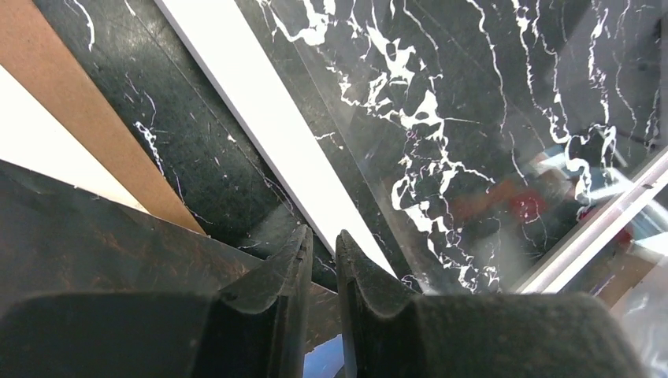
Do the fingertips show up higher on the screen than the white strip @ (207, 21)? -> no
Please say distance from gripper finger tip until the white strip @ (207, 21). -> 10.1 cm
